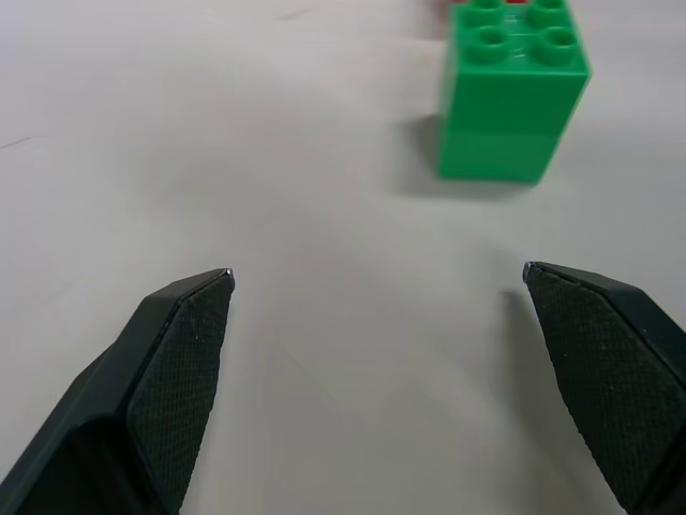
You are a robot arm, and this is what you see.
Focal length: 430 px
Q1. Give the pixel coordinates of the can.
A1. Can not visible

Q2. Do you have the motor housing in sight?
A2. No

Q3. What depth does the camera see the green cube at?
A3. 10.3 centimeters

Q4. Depth to the spot at pixel (508, 111), please.
A4. 10.7 centimeters

